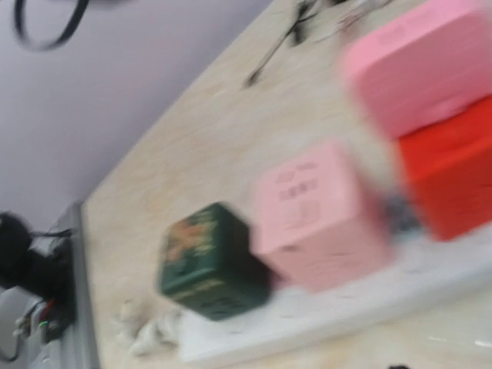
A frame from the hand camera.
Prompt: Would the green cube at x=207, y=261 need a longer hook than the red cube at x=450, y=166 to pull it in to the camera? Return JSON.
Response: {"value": "yes"}

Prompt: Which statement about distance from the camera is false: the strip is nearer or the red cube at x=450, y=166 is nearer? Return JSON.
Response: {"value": "the strip is nearer"}

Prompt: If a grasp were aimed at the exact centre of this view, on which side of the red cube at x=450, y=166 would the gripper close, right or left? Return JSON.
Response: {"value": "left"}

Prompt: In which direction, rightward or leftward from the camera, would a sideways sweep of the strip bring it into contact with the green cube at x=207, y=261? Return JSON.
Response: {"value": "leftward"}

